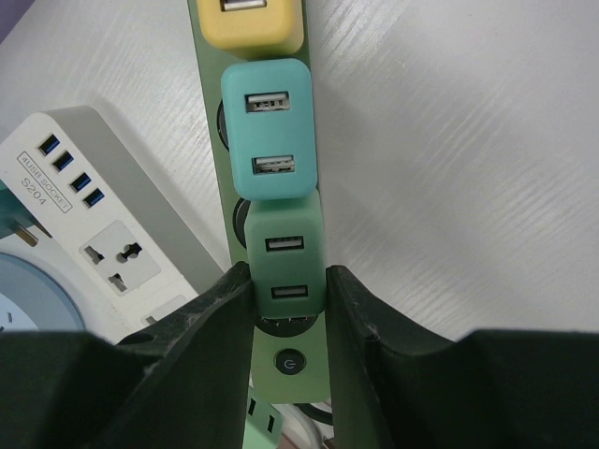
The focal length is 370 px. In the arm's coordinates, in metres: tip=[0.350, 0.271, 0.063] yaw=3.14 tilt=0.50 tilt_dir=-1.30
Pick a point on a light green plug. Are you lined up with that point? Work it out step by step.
Light green plug: pixel (285, 253)
Spot straight below the gripper: (306, 220)
Gap right in the picture ≈ 0.003 m
Gap up in the picture ≈ 0.020 m (as if seen from straight overhead; perspective puts the point's pixel below the landing spot)
Picture right, in the arm's axes = (cos(yaw), sin(yaw)) = (cos(3.14), sin(3.14)) = (-1.000, 0.002)
Picture up, in the arm's axes = (-sin(yaw), cos(yaw)) = (-0.002, -1.000)
Move = gap right · picture right + gap up · picture up = 0.003 · (-1.000, 0.002) + 0.020 · (-0.002, -1.000) = (-0.003, -0.020) m
Goal = tip + move = (0.350, 0.271) + (-0.003, -0.020) = (0.347, 0.251) m
Length of the move = √((-0.003)² + (-0.020)²) = 0.02022 m
Lined up (within 0.02 m)? 0.02022 ≥ 0.02, so no
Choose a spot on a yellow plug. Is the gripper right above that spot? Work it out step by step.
Yellow plug: pixel (251, 23)
Spot straight below the gripper: (306, 220)
Gap right in the picture ≈ -0.006 m
Gap up in the picture ≈ 0.085 m
Picture right, in the arm's axes = (cos(yaw), sin(yaw)) = (cos(3.14), sin(3.14)) = (-1.000, 0.002)
Picture up, in the arm's axes = (-sin(yaw), cos(yaw)) = (-0.002, -1.000)
Move = gap right · picture right + gap up · picture up = -0.006 · (-1.000, 0.002) + 0.085 · (-0.002, -1.000) = (0.006, -0.085) m
Goal = tip + move = (0.350, 0.271) + (0.006, -0.085) = (0.356, 0.186) m
Length of the move = √(0.006² + (-0.085)²) = 0.085 m
Lined up (within 0.02 m)? 0.085 ≥ 0.02, so no
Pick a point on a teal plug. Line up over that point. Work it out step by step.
Teal plug: pixel (268, 132)
Spot straight below the gripper: (306, 220)
Gap right in the picture ≈ -0.002 m
Gap up in the picture ≈ 0.057 m
Picture right, in the arm's axes = (cos(yaw), sin(yaw)) = (cos(3.14), sin(3.14)) = (-1.000, 0.002)
Picture up, in the arm's axes = (-sin(yaw), cos(yaw)) = (-0.002, -1.000)
Move = gap right · picture right + gap up · picture up = -0.002 · (-1.000, 0.002) + 0.057 · (-0.002, -1.000) = (0.002, -0.057) m
Goal = tip + move = (0.350, 0.271) + (0.002, -0.057) = (0.352, 0.214) m
Length of the move = √(0.002² + (-0.057)²) = 0.057 m
Lined up already (within 0.02 m)? 0.057 ≥ 0.02, so no
